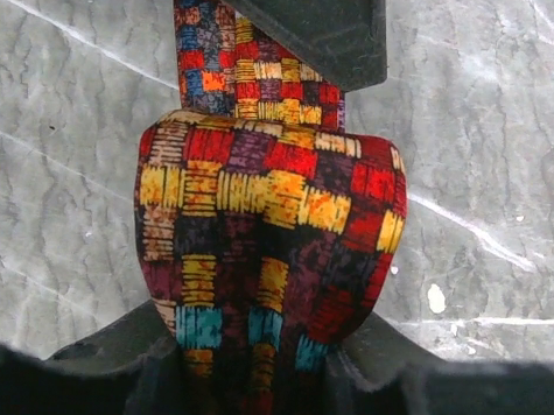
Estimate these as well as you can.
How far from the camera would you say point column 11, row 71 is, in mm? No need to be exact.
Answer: 165 mm.
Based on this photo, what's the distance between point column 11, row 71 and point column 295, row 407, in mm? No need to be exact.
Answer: 141 mm.
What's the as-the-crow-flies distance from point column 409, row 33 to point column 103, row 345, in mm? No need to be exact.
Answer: 142 mm.
